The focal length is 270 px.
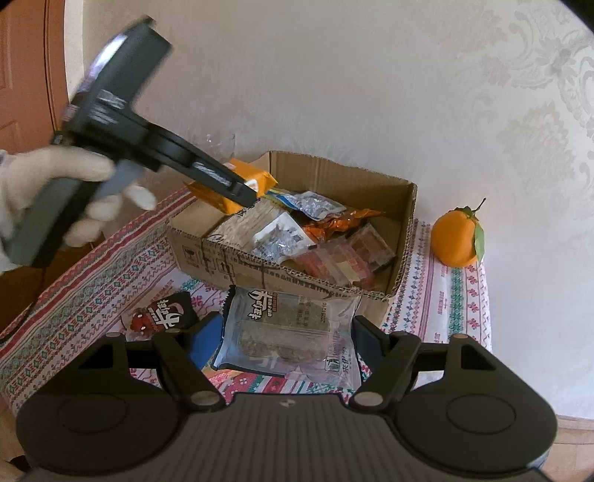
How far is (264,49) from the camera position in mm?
374

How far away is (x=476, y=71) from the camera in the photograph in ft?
0.835

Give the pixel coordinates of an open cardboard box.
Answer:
[297,273]

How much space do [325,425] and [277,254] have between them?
10.68 inches

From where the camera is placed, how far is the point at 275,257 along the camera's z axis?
0.315m

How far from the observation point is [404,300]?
308mm

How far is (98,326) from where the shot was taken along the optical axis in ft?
0.857

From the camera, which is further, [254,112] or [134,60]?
[254,112]

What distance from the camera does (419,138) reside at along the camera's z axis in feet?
1.177

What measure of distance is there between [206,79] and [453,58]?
0.443m

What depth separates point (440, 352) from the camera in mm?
78

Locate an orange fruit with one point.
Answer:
(459, 239)

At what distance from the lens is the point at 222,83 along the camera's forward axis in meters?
0.445

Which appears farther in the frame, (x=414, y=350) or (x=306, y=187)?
(x=306, y=187)

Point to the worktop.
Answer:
(85, 293)

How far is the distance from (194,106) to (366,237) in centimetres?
44.7

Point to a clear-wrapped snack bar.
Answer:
(290,334)

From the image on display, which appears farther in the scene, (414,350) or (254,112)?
(254,112)

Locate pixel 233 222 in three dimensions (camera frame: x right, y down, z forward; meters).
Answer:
(-0.074, -0.044, 0.372)

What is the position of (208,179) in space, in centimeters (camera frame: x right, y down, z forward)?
(-5.4, -5.1, 17.8)

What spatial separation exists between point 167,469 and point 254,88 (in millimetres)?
517
